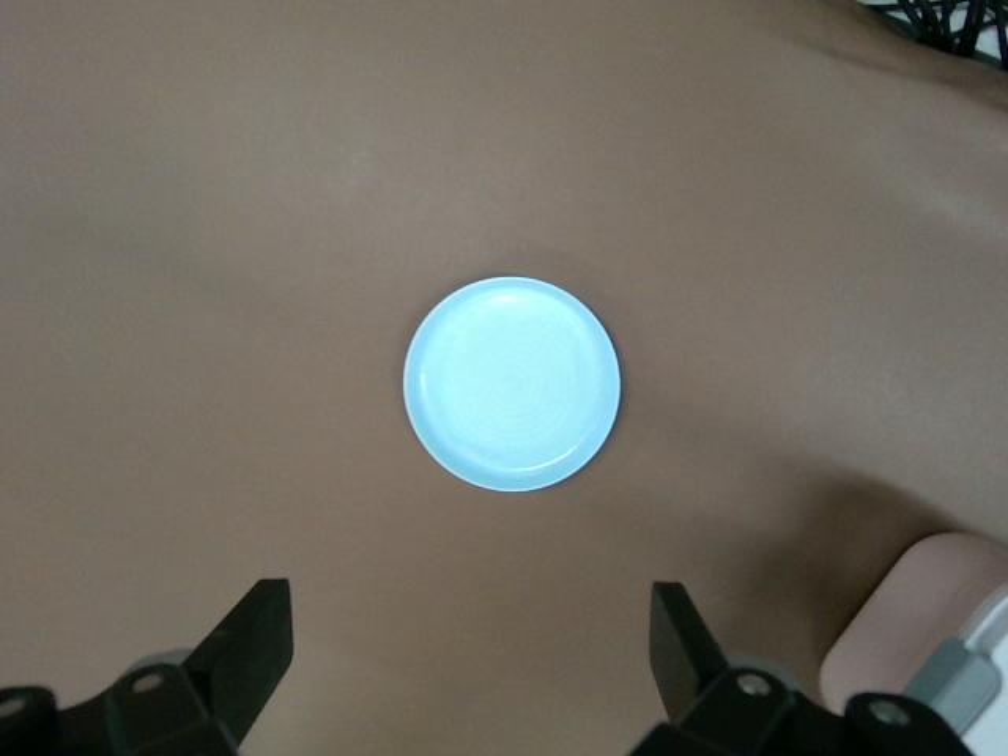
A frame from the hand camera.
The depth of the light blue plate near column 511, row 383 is 53.4 cm.
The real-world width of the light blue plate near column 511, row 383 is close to 18.6 cm.
